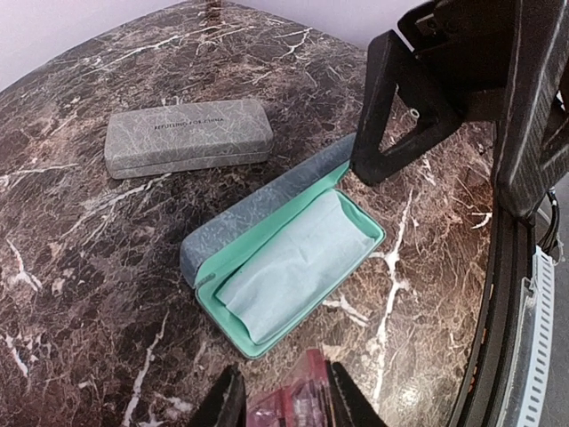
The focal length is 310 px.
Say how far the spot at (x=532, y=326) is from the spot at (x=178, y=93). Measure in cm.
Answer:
About 50.5 cm.
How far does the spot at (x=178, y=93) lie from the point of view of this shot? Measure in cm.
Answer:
About 35.1 cm.
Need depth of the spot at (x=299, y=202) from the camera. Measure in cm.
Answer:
About 20.6 cm.
